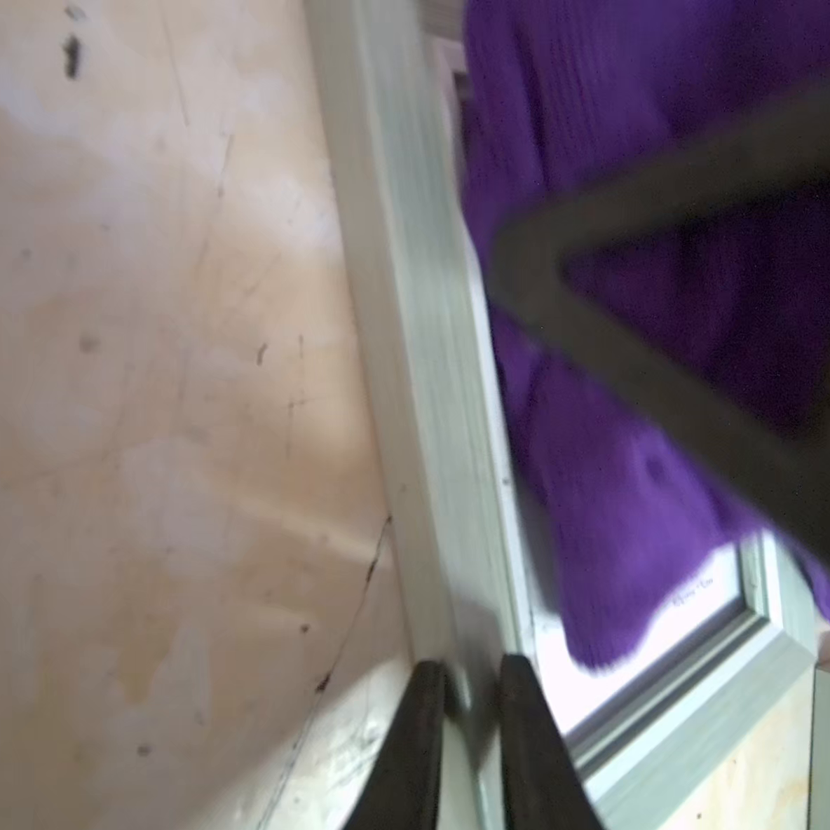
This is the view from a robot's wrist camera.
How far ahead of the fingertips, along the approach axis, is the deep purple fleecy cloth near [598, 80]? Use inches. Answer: 1.2
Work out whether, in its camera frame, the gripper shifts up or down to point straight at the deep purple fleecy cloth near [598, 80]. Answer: up
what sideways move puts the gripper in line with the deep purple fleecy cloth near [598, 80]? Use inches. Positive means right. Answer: 0.9
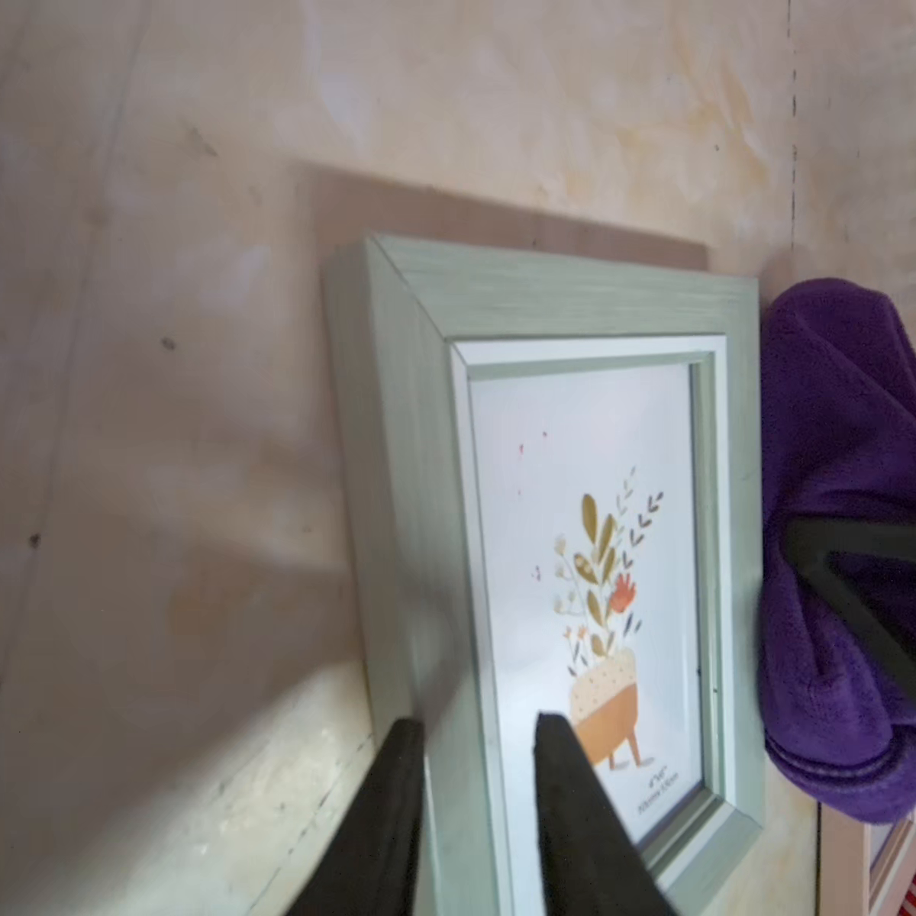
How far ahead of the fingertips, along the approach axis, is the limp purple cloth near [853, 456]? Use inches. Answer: 3.8
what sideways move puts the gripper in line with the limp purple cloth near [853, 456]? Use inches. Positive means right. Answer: 5.2
